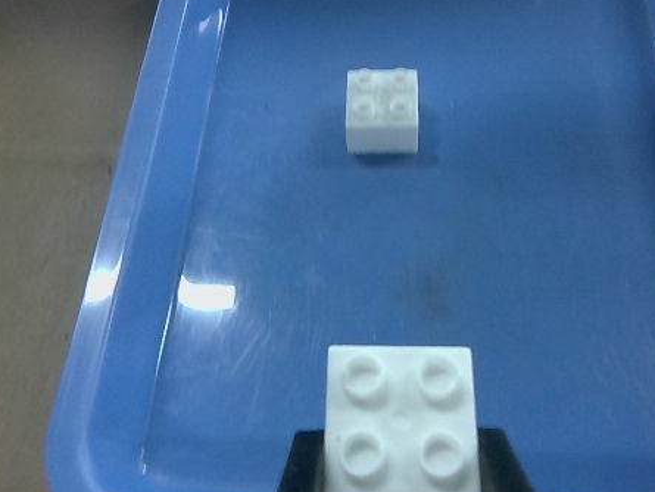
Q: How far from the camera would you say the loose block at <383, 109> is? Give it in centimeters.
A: About 29.9 centimetres from the camera.
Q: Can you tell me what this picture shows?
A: A gripper with dark jaws holds a white toy brick over a blue tray, where another white brick is sitting.
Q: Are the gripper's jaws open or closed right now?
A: They are closed around something, with a jaw pressed against each side of it.
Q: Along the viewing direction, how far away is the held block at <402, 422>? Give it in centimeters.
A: It's roughly 14.6 centimetres from the lens.
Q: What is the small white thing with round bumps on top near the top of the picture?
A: It is a toy building brick with four studs.
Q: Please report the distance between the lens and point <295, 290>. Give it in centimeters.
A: 28.2 centimetres or so.
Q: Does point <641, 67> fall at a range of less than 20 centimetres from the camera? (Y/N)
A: N
